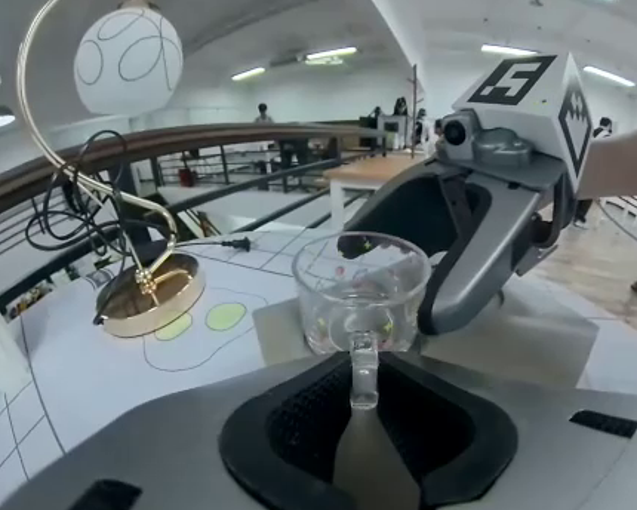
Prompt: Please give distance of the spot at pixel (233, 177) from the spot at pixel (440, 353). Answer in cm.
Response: 443

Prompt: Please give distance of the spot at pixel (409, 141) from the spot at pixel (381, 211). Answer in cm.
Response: 298

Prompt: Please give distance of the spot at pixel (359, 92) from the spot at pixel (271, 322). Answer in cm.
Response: 557

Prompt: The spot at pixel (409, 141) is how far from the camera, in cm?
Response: 253

